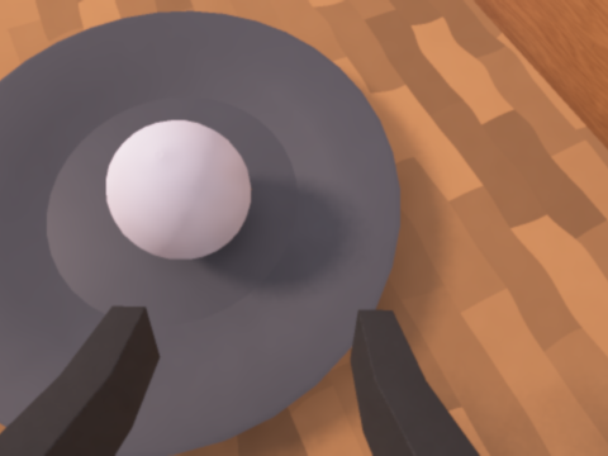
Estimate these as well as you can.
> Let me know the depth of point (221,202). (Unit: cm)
Approximately 14.1 centimeters.
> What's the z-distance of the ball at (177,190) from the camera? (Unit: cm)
About 13.1 centimeters.
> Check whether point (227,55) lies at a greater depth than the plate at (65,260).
Yes
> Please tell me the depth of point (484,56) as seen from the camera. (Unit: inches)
Its depth is about 9.9 inches.
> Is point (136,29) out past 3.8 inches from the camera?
Yes
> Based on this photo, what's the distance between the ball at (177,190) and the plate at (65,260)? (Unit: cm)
About 10.3 centimeters, straight-line.
